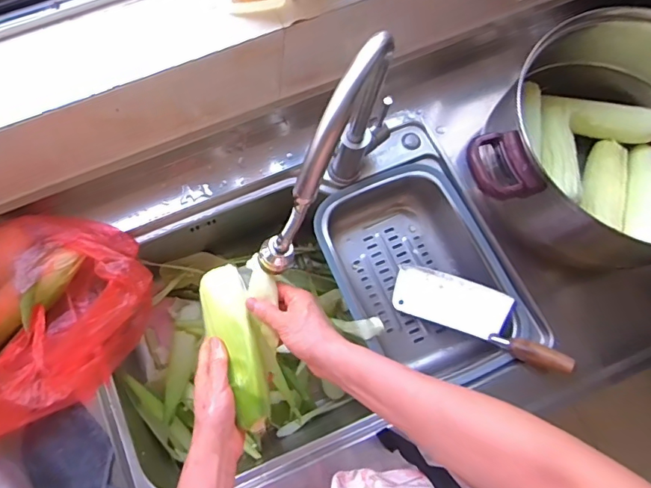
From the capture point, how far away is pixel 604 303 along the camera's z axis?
144.9 centimetres

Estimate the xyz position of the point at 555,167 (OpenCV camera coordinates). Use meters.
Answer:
(0.319, -0.109, 0.739)

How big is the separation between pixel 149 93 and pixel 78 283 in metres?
0.321

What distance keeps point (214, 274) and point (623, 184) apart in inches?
24.99

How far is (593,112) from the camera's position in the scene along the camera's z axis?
824mm

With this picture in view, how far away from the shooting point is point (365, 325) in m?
0.747

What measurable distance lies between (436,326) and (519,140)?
1.071 feet

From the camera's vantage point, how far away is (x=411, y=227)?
892mm

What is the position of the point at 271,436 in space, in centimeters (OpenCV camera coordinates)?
(-9.6, 32.9, 83.1)

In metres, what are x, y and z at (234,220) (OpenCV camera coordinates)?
(-0.181, -0.045, 0.927)

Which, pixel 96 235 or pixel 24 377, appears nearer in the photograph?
pixel 24 377

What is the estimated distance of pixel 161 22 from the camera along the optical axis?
0.636 meters

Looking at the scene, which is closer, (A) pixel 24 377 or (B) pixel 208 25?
(A) pixel 24 377

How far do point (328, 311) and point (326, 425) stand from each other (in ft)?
0.653

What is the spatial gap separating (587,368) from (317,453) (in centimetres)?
115.5

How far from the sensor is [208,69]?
2.452 ft

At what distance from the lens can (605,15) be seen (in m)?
0.668

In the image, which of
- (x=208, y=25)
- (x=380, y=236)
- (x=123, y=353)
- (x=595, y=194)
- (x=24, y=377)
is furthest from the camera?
(x=380, y=236)

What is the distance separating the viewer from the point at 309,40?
0.837 m

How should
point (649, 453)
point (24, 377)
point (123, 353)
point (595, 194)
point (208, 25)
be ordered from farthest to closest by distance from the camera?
1. point (649, 453)
2. point (595, 194)
3. point (123, 353)
4. point (208, 25)
5. point (24, 377)

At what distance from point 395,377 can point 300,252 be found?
49.9 cm

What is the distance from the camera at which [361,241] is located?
88.0 cm

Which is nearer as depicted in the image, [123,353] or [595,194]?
[123,353]
